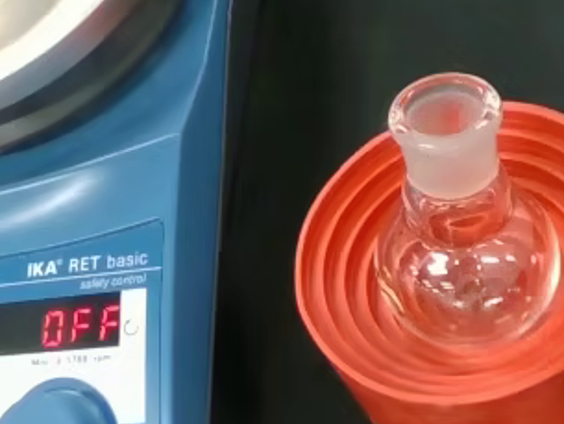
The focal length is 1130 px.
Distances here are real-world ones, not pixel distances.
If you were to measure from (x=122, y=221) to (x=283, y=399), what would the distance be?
0.07 meters

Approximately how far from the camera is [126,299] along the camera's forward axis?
33.1 cm

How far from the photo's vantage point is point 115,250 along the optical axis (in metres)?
0.34

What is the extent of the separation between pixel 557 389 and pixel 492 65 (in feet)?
0.50

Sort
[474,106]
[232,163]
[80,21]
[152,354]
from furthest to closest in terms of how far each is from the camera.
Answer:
[232,163]
[80,21]
[152,354]
[474,106]

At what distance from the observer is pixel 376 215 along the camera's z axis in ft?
1.08

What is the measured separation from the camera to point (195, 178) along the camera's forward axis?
0.35 m

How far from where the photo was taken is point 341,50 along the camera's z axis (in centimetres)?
42.8

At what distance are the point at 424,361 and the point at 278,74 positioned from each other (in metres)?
0.16

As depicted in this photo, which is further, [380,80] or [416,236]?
[380,80]

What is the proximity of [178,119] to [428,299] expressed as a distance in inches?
3.96

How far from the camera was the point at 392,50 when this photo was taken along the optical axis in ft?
1.37

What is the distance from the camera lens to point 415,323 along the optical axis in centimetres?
30.7

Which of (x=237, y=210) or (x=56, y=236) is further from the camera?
(x=237, y=210)

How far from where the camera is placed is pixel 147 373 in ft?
1.06

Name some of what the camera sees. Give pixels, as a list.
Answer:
- small clear round-bottom flask (461, 250)
- red ribbed ring stand (490, 371)

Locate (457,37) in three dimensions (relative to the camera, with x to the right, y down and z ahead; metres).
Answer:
(0.063, -0.063, 0.411)

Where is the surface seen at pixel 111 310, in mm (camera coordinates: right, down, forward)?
(-50, 29, 332)
